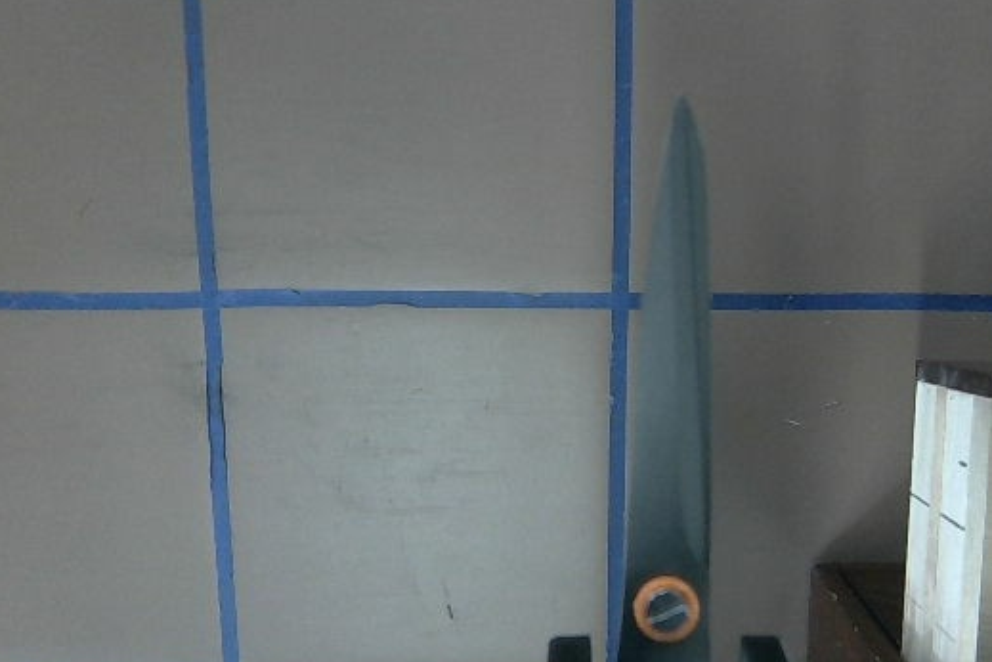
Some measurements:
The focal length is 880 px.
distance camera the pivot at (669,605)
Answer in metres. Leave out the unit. 0.141
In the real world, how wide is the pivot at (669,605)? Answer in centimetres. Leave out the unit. 1.1
